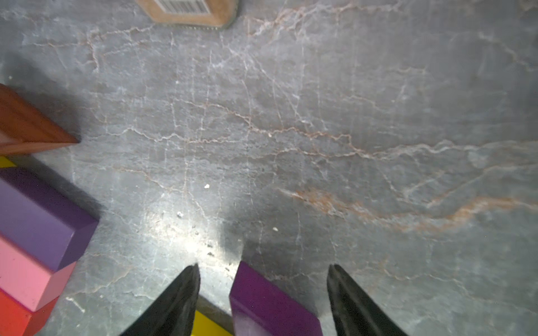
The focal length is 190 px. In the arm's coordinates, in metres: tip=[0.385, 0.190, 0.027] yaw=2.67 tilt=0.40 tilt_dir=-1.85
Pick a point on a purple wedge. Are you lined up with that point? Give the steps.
Purple wedge: at (268, 300)
Spot straight below the gripper: (267, 255)
Error right in the image ≈ 0.001 m
Error up in the image ≈ -0.016 m
Image right, in the arm's axes = (cos(yaw), sin(yaw)) = (cos(2.67), sin(2.67)) = (-0.891, 0.454)
Image up, in the arm's axes = (-sin(yaw), cos(yaw)) = (-0.454, -0.891)
Move = error right * image right + error up * image up = 0.001 * (-0.891, 0.454) + (-0.016) * (-0.454, -0.891) = (0.006, 0.015) m
Target = tip + move = (0.385, 0.190) + (0.006, 0.015) = (0.391, 0.205) m
Distance to move = sqrt(0.006^2 + 0.015^2) = 0.016 m
Lined up (within 0.02 m)? 0.016 < 0.02, so yes
